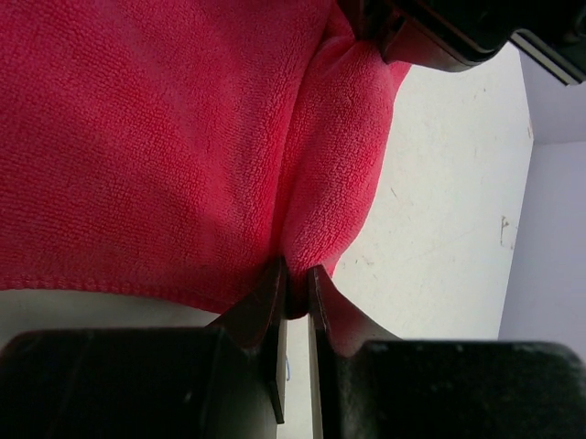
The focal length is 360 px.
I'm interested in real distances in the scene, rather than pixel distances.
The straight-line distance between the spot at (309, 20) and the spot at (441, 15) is 83 mm.
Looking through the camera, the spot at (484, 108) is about 433 mm away.
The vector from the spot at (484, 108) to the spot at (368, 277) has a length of 313 mm.
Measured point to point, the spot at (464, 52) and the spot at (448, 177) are 291 mm apart.
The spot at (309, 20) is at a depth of 141 mm.
